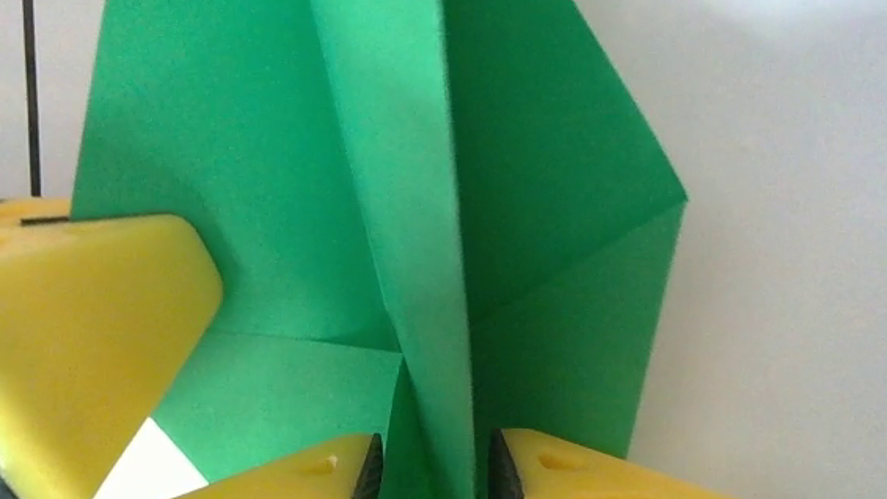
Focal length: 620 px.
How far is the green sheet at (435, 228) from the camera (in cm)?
9.6
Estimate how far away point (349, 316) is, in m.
0.104
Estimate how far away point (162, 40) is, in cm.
9.1
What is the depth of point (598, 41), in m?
0.097
